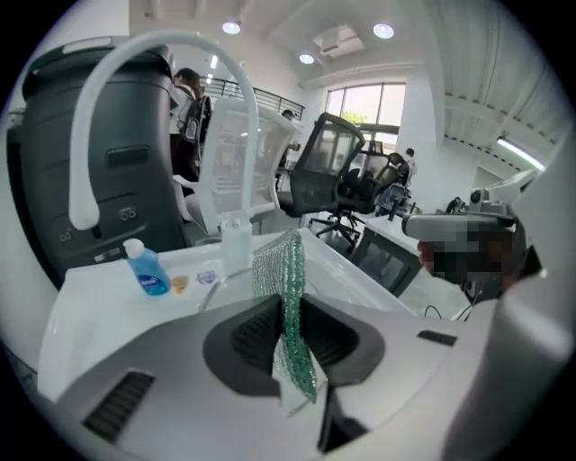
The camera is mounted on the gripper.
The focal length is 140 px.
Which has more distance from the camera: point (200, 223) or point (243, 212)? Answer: point (200, 223)
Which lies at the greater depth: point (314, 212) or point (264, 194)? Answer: point (314, 212)
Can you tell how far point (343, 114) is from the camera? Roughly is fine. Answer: approx. 159 in
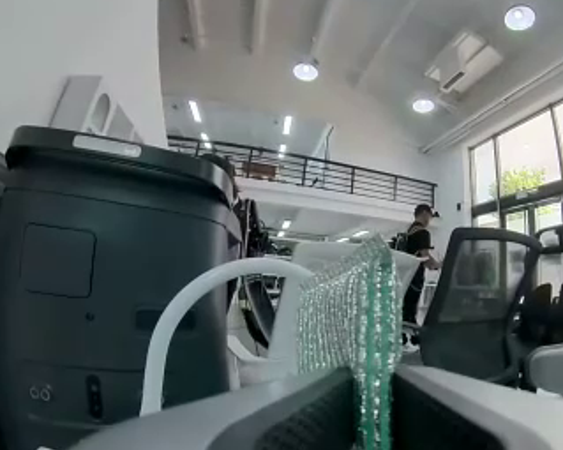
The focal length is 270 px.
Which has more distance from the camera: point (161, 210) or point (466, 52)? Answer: point (466, 52)
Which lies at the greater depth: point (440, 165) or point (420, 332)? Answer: point (440, 165)
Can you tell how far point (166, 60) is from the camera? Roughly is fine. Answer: approx. 206 in
